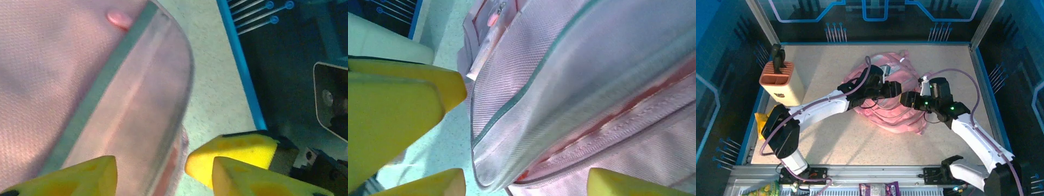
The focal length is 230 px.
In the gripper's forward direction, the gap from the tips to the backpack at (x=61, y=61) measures 3 inches.
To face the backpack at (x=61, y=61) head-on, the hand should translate 3 inches to the left and 1 inch up.
